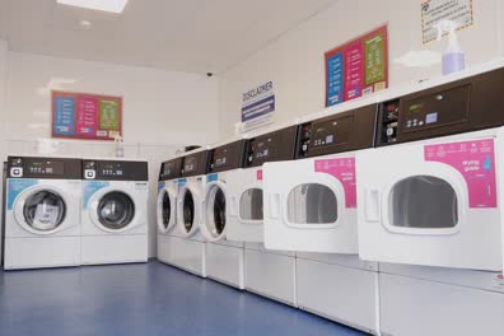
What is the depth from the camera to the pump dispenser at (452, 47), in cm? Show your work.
Opposite edges: (446, 19), (454, 72)
True size parallel to the image plane ≈ 21.7 cm
Size in pixels = √((454 - 446)² + (72 - 19)²) = 54 px
Focal length ≈ 470 px
Depth = focal length × true size / size in pixels = 470 × 21.7 / 54 = 188.9 cm
